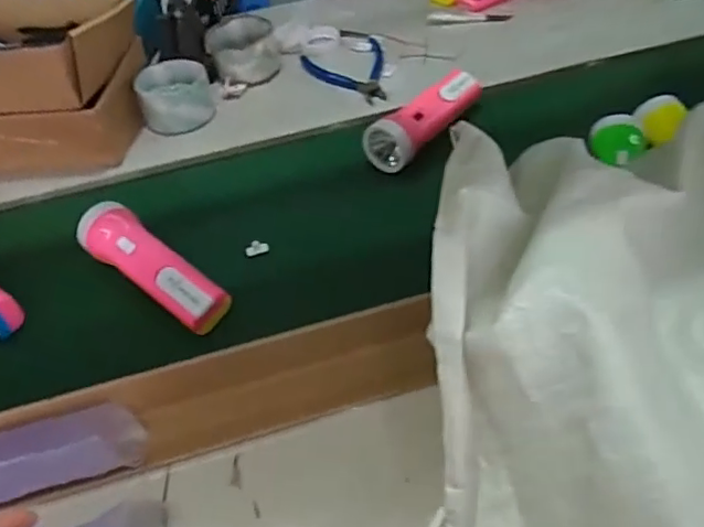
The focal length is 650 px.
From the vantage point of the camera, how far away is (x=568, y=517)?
319 millimetres

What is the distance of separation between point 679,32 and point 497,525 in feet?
2.42

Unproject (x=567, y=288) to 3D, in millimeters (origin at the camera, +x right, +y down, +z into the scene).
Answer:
(111, 13, 333)

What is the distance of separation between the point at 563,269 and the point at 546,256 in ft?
0.04

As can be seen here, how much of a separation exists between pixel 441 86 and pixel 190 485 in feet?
1.62

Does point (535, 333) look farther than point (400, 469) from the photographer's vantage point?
No

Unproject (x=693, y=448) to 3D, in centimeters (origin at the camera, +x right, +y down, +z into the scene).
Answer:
(16.5, 8.9, 31.2)

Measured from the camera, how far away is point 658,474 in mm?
291

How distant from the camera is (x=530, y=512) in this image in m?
0.34

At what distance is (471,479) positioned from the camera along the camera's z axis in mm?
344

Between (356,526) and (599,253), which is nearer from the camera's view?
(599,253)

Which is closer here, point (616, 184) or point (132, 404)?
point (616, 184)

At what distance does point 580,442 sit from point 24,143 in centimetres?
69.7

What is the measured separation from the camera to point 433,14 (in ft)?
2.97

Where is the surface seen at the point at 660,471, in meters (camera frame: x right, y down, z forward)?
(0.139, 0.093, 0.291)

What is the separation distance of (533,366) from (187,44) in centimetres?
68.3

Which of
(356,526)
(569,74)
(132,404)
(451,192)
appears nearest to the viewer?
(451,192)

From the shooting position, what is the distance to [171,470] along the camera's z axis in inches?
18.16

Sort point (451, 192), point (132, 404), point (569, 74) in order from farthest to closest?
1. point (569, 74)
2. point (132, 404)
3. point (451, 192)

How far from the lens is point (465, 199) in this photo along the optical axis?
0.38 meters

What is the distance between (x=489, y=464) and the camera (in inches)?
14.02

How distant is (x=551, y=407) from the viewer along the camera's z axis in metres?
0.32

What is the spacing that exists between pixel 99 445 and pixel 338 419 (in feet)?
0.54
